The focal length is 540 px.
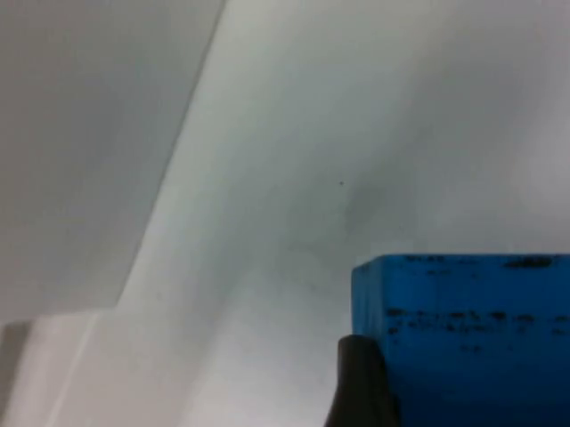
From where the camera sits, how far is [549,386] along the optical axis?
9.8 centimetres

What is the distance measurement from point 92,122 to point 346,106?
0.089 metres

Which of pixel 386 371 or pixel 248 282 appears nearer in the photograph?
pixel 386 371

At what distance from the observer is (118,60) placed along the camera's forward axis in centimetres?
11.6

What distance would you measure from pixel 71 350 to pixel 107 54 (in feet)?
0.331

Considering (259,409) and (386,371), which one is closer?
(386,371)

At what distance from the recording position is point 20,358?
17.2 cm

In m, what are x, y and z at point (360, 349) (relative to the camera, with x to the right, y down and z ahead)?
(0.015, 0.024, 0.107)

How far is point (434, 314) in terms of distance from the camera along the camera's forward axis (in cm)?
10.0

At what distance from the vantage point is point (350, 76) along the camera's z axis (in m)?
0.179

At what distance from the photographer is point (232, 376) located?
0.560 feet

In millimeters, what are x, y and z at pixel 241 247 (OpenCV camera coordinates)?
(-14, 6, 174)

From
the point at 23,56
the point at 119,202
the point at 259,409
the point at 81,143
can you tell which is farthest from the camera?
the point at 259,409

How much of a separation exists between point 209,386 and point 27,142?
0.333 feet

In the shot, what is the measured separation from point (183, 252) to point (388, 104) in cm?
8.2

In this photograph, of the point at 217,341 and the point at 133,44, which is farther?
the point at 217,341

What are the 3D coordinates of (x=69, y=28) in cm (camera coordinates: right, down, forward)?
(-3.7, -3.5, 9.5)

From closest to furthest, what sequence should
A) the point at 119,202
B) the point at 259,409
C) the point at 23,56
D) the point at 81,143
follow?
the point at 23,56
the point at 81,143
the point at 119,202
the point at 259,409

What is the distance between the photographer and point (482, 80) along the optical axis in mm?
178

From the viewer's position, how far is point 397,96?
17.8cm

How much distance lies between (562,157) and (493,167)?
2.2 centimetres

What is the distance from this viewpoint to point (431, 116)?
0.177m

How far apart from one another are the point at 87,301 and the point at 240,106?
0.255 ft
